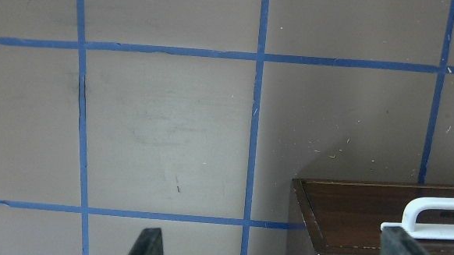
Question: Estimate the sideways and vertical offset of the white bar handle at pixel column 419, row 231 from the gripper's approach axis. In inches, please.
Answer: In the tool frame, pointing the fingers straight at the white bar handle at pixel column 419, row 231 calls for a shift of 6.0 in to the right and 3.3 in down.

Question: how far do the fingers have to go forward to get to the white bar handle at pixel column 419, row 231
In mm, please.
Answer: That'd be 181 mm.

